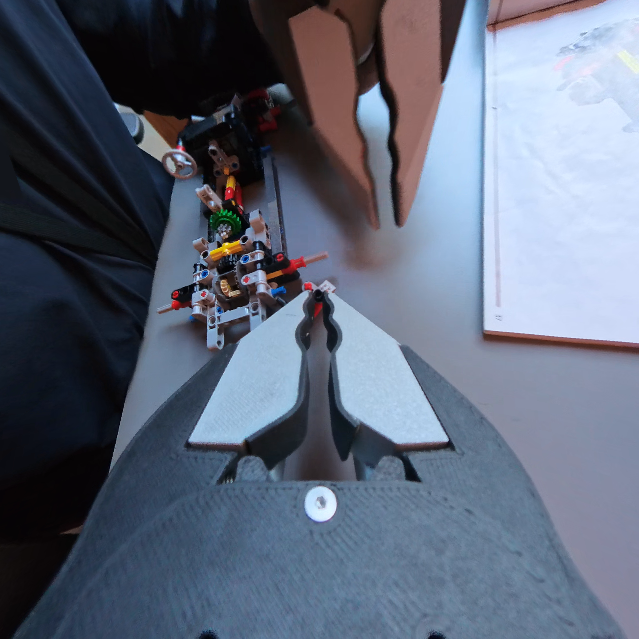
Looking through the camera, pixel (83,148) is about 186 millimetres away.
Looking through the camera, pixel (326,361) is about 162 millimetres away.
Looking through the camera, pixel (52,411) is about 153 millimetres away.
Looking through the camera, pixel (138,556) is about 43 millimetres away.
